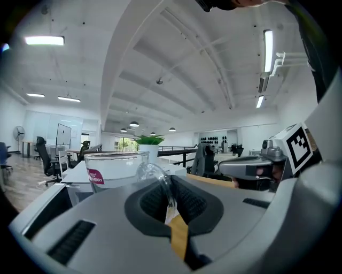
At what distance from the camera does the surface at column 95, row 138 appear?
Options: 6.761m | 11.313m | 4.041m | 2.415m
4.041m
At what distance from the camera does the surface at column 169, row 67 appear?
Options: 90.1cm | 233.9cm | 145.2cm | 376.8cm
233.9cm
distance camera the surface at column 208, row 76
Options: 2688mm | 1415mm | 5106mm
2688mm
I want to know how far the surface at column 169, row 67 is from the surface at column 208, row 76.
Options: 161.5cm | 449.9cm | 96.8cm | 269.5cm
161.5cm
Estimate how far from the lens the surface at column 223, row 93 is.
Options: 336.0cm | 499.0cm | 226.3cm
336.0cm
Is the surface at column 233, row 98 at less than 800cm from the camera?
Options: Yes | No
Yes
